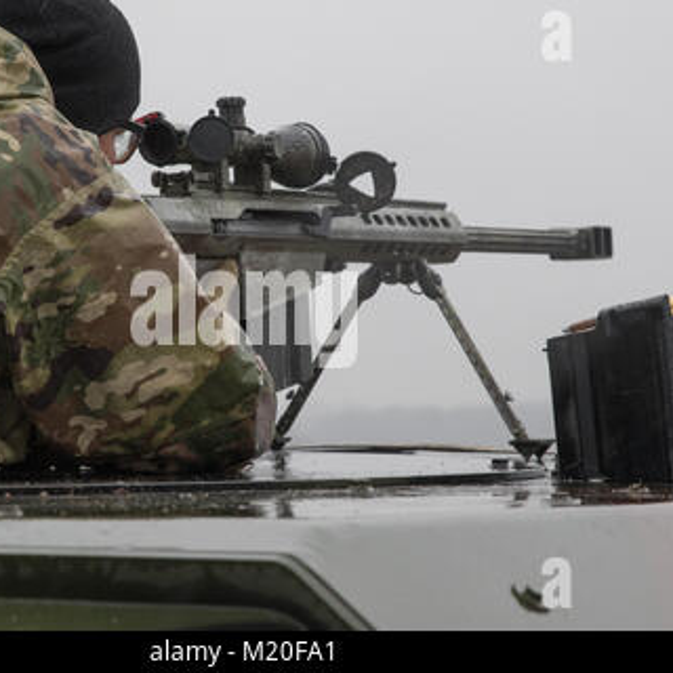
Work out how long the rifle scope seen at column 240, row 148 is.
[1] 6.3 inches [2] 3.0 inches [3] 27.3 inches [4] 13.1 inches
4
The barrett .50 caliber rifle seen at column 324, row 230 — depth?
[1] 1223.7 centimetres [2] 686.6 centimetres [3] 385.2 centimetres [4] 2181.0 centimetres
3
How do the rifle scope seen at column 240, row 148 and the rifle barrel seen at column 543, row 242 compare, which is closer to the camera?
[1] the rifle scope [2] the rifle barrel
1
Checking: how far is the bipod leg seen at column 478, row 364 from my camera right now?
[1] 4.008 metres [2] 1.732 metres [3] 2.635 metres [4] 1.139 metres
1
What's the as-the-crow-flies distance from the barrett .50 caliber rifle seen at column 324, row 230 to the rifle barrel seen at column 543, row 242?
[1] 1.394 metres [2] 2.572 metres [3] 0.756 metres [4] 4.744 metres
3
